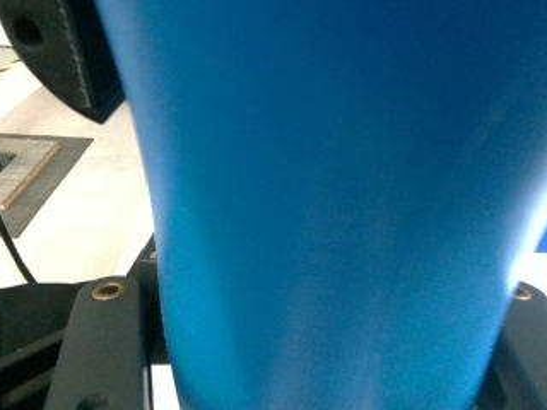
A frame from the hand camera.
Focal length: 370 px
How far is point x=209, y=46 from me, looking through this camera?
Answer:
3.8 centimetres, roughly.
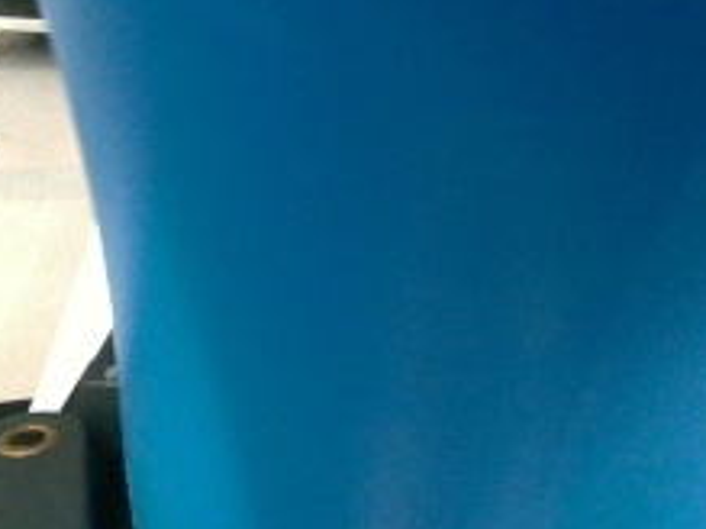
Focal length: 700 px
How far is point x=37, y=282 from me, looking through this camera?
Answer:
127.6 centimetres, roughly.
